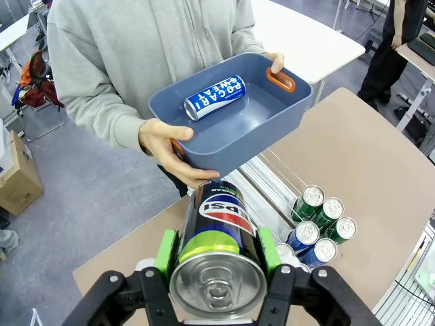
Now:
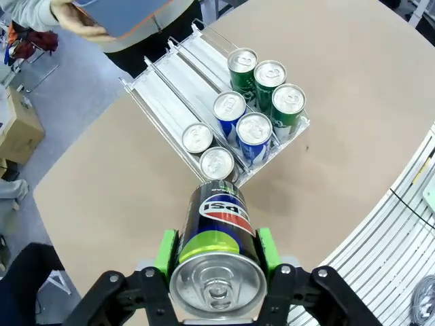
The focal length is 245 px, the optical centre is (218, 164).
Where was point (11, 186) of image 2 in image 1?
[2, 235]
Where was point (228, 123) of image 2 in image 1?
[306, 245]
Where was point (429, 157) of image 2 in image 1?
[419, 248]
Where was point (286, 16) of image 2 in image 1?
[323, 141]
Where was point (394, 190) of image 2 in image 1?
[394, 277]
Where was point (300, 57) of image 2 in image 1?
[335, 180]
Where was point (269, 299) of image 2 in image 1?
on the gripper
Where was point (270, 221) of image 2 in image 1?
hidden
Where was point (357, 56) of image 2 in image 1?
[375, 178]
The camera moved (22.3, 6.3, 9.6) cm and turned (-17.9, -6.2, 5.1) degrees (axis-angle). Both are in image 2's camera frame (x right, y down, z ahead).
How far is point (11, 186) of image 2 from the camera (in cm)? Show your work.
Match in image 1: (2, 235)
Lens distortion: too large to triangulate
Depth ≈ 145.9 cm
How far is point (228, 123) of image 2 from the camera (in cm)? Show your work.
Match in image 1: (306, 245)
Lens distortion: too large to triangulate
Depth ≈ 37.0 cm
